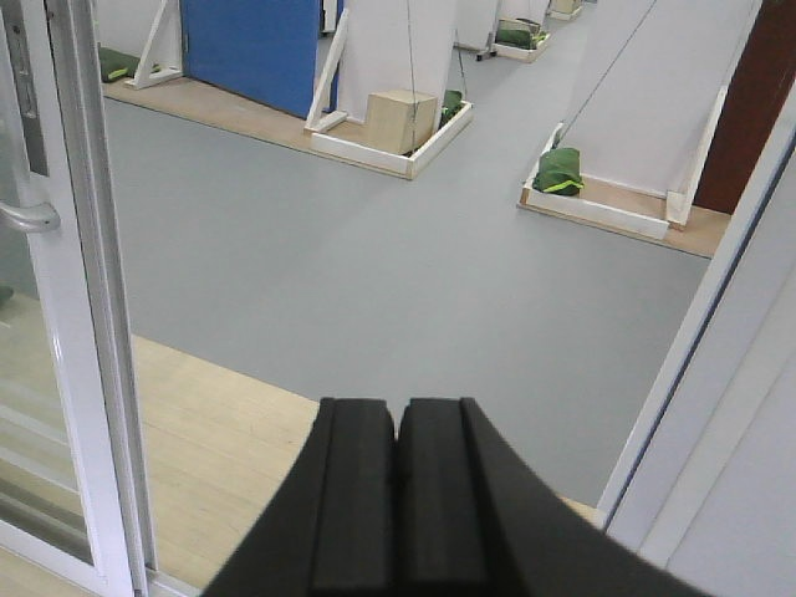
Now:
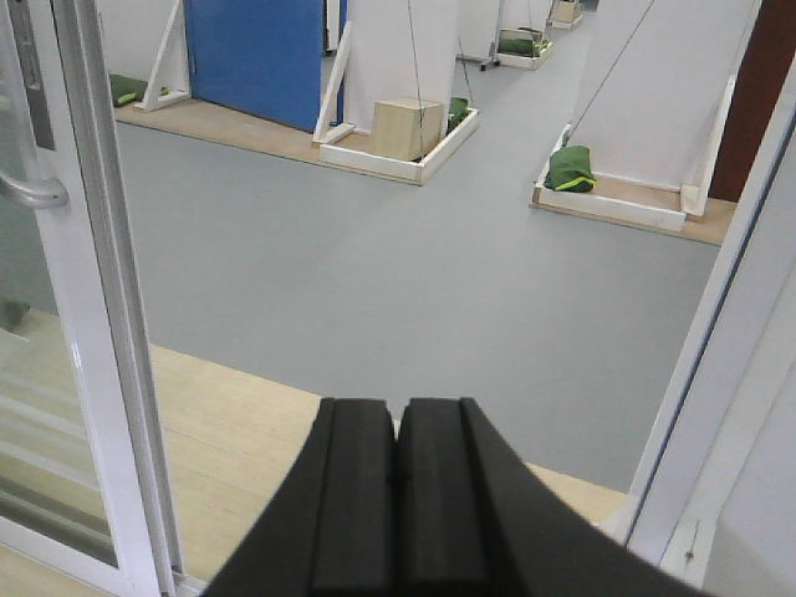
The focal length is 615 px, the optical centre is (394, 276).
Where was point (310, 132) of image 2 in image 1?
[302, 118]
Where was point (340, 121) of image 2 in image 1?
[333, 108]
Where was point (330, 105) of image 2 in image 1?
[323, 91]
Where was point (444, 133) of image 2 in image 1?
[437, 127]
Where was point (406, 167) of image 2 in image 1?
[396, 160]
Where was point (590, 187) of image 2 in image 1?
[577, 190]
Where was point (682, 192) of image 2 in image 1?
[667, 199]
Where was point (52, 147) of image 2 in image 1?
[46, 173]
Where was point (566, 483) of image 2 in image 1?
hidden
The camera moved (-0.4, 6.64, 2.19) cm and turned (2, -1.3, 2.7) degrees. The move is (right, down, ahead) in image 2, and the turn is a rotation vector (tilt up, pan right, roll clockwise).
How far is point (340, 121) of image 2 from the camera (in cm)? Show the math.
Match in image 1: (333, 108)
Lens distortion: small
Corrected for the turn = (333, 108) rotated by (-2, 1.3, -2.7) degrees = (340, 134)
Shift in y = 134 - 121 = 13 px
Pixels from centre = 134 - 276 = -142 px
Depth = (focal length * move down - pixels from centre * move ahead) / shift = (615 * 6.64 - (-142) * 2.19) / 13 = (4083.6 - (-310.98)) / 13 = 4394.58 / 13 = 338.0 cm
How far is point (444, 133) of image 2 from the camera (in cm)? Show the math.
Match in image 1: (437, 127)
Lens distortion: small
Corrected for the turn = (437, 127) rotated by (-2, 1.3, -2.7) degrees = (444, 147)
Shift in y = 147 - 133 = 14 px
Pixels from centre = 147 - 276 = -129 px
Depth = (focal length * move down - pixels from centre * move ahead) / shift = (615 * 6.64 - (-129) * 2.19) / 14 = (4083.6 - (-282.51)) / 14 = 4366.11 / 14 = 311.9 cm
